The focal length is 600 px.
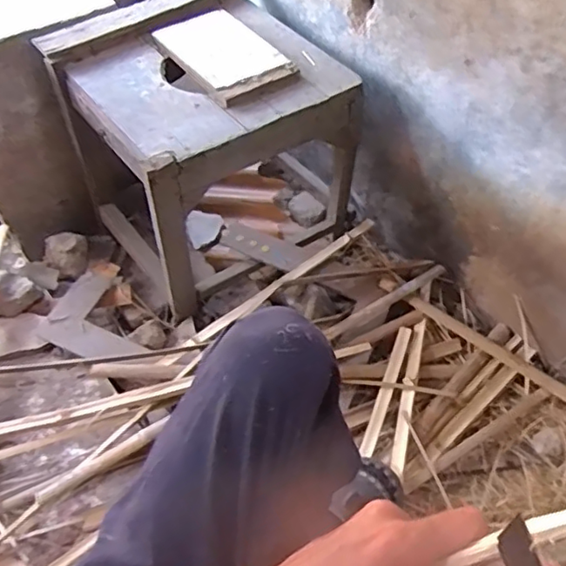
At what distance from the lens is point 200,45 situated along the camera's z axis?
1067 millimetres

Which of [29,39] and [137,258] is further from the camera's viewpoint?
[137,258]

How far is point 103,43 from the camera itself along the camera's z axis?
1.075 metres

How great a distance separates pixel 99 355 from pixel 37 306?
200mm

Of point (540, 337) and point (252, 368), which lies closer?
point (252, 368)

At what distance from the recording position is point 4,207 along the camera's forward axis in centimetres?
124.4

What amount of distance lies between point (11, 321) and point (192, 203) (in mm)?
469

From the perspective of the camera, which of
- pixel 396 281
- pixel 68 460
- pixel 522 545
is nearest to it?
pixel 522 545

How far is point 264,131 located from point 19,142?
0.527 meters

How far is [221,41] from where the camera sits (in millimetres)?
1066

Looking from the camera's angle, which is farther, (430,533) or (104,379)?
(104,379)

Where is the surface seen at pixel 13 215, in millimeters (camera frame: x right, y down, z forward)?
(-552, -142, 1263)

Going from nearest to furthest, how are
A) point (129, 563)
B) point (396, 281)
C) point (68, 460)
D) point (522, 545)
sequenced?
1. point (522, 545)
2. point (129, 563)
3. point (68, 460)
4. point (396, 281)

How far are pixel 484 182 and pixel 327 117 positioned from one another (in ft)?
0.951

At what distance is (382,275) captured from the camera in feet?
4.011

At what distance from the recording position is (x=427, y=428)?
103.6 centimetres

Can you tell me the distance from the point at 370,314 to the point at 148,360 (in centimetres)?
41.6

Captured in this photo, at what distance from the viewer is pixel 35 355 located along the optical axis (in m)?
1.161

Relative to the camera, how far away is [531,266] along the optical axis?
3.419ft

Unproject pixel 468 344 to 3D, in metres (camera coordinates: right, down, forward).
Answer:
(0.354, 0.115, 1.140)

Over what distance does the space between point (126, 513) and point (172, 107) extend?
652 mm

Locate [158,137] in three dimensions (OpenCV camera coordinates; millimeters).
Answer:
(-194, -230, 943)

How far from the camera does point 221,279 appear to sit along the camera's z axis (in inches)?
48.67
